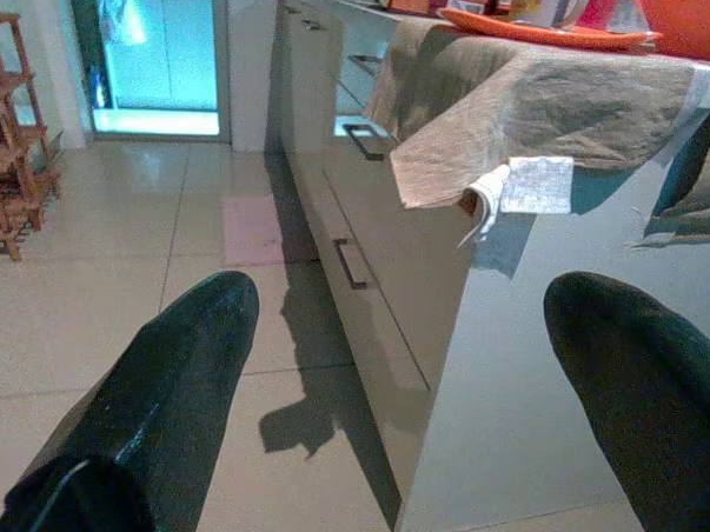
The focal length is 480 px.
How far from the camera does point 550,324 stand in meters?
0.101

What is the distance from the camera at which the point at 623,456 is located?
0.079m

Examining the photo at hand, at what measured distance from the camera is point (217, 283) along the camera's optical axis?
0.305 feet

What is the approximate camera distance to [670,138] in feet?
1.568

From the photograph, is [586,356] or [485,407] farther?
[485,407]

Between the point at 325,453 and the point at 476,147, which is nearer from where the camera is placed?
the point at 476,147

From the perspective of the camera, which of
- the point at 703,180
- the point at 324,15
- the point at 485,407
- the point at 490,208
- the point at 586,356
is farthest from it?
the point at 324,15

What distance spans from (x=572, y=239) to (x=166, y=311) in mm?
531

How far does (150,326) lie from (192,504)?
0.028m

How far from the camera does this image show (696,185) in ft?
1.628

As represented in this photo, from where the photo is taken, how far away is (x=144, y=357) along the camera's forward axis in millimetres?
70

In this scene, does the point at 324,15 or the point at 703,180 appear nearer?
the point at 703,180

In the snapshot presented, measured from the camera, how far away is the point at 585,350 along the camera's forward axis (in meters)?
0.088

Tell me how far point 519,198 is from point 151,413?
436 mm

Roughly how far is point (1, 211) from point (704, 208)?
5.116 feet

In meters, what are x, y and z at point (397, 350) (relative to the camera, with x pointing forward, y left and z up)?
(0.773, -0.069, -0.135)

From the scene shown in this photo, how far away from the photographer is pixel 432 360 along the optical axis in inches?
24.78

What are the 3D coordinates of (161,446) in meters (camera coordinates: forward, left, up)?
(0.063, 0.025, -0.023)

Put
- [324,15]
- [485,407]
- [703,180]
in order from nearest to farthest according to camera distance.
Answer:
1. [703,180]
2. [485,407]
3. [324,15]

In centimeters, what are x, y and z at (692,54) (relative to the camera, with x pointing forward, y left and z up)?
(52.1, -37.2, 23.3)

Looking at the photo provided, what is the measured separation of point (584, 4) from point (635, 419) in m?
0.622

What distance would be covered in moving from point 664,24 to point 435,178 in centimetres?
36.9

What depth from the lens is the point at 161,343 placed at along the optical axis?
0.240 ft
